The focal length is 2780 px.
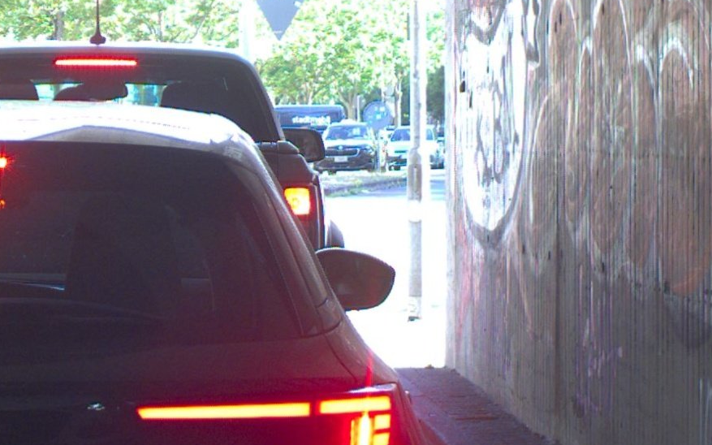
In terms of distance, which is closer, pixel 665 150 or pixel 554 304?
pixel 665 150

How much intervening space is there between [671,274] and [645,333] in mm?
510

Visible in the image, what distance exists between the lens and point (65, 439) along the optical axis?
432cm

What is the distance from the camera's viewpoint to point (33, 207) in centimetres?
473

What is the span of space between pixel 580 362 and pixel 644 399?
1.55m

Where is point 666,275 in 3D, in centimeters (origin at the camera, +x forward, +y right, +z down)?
(1022, 113, 19)

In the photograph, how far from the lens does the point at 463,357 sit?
1694cm

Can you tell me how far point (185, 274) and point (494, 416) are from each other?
9.07m

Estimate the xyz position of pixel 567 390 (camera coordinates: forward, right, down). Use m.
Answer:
(12.31, 0.93, 0.73)

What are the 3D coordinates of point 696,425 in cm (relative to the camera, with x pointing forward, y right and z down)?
(959, 116, 68)

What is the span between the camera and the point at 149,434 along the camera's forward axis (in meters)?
4.25

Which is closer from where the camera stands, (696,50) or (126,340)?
(126,340)

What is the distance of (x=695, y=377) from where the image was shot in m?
9.55

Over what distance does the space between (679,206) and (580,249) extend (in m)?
2.07

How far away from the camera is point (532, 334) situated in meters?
13.4

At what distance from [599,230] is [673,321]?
5.20 feet

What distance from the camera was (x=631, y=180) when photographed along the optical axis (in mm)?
10834

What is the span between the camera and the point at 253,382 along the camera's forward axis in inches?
175

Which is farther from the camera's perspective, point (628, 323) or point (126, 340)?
point (628, 323)

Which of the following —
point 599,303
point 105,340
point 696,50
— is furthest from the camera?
point 599,303

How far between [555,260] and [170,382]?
8.37 meters

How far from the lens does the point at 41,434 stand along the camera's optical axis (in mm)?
4280

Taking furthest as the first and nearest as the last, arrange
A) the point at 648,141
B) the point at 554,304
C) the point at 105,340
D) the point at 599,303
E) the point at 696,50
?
the point at 554,304
the point at 599,303
the point at 648,141
the point at 696,50
the point at 105,340
